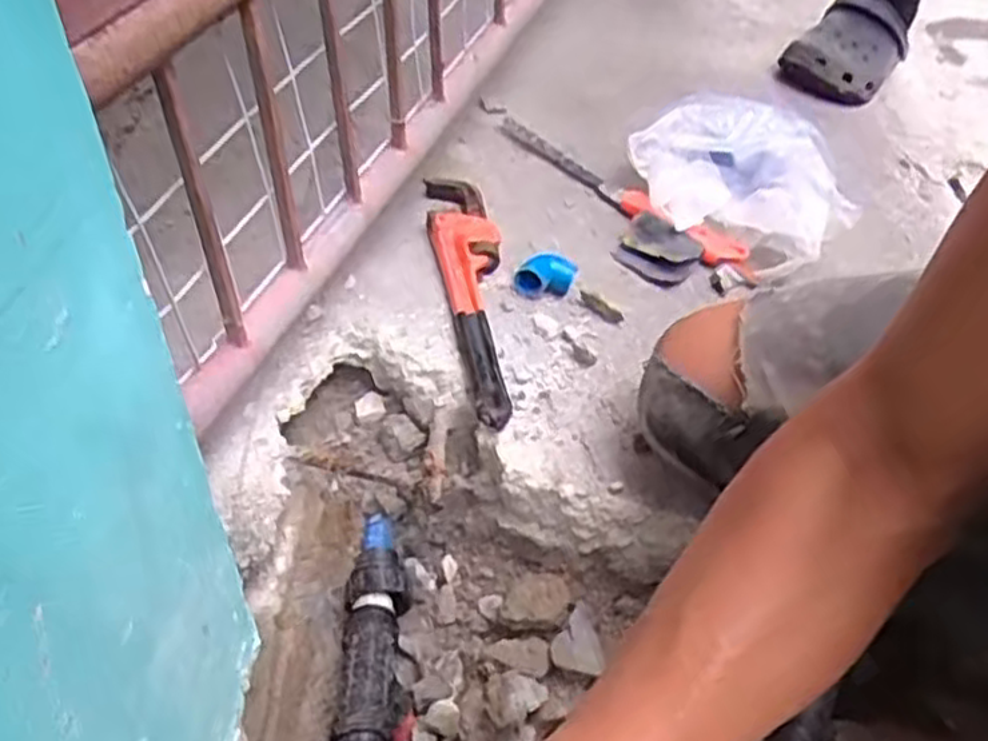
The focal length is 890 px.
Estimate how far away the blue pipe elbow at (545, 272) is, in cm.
73.6
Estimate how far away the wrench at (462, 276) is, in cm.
70.4
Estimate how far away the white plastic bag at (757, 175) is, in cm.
84.0
